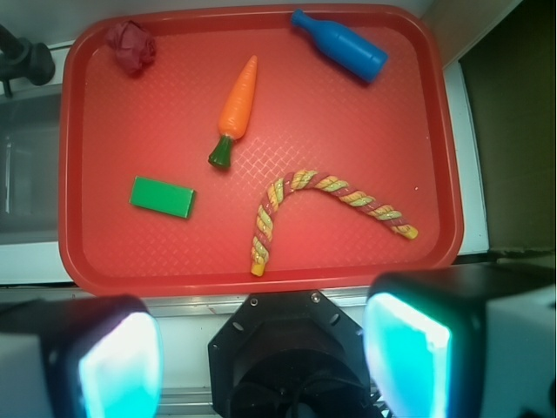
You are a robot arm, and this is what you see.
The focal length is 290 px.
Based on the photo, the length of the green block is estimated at 6.4 centimeters.
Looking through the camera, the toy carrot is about 29.1 centimeters away.
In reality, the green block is 3.0 centimeters wide.
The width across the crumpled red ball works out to 5.3 centimeters.
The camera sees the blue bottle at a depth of 28.9 centimeters.
